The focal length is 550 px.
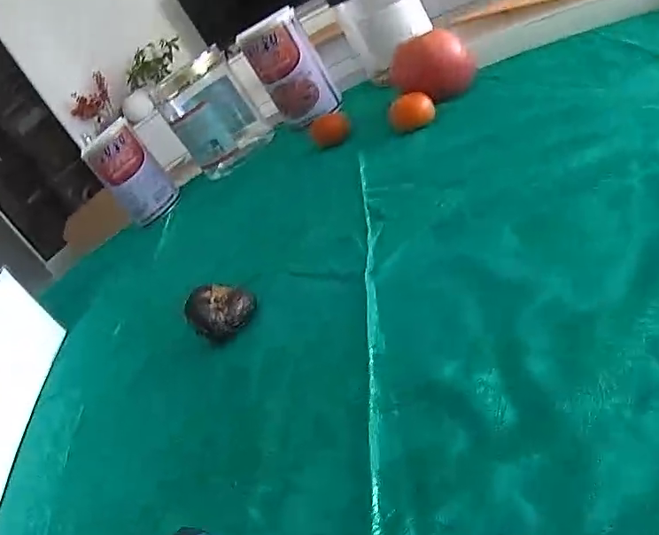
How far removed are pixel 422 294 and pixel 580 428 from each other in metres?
0.110

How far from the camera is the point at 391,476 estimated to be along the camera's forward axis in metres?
0.182

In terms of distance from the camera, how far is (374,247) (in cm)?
30.5

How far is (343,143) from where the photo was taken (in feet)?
1.518

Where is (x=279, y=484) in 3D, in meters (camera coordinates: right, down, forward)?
(-0.023, 0.087, 0.210)

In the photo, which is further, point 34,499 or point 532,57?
point 532,57

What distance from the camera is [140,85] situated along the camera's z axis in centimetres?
289.1

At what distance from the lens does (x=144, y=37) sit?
2.798 metres

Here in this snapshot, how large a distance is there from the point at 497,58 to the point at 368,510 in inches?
15.91

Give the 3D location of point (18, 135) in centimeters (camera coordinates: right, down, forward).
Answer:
(-196.2, -90.2, 294.7)

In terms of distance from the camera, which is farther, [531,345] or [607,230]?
[607,230]

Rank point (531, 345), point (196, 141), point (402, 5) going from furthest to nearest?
point (196, 141) > point (402, 5) > point (531, 345)

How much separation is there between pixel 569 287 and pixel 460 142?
0.577 ft

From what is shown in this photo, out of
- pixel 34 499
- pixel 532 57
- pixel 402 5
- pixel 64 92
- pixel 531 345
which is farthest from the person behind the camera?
pixel 64 92

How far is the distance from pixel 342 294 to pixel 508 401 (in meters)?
0.125

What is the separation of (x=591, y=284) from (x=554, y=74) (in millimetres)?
239

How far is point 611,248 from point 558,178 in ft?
0.228

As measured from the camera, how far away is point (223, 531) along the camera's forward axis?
207 mm

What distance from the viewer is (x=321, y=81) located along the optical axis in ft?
1.757

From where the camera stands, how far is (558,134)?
299mm

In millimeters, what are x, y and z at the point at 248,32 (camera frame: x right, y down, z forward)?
(-89, -236, 508)

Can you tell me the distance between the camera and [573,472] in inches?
5.70

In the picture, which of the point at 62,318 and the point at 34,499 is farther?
the point at 62,318
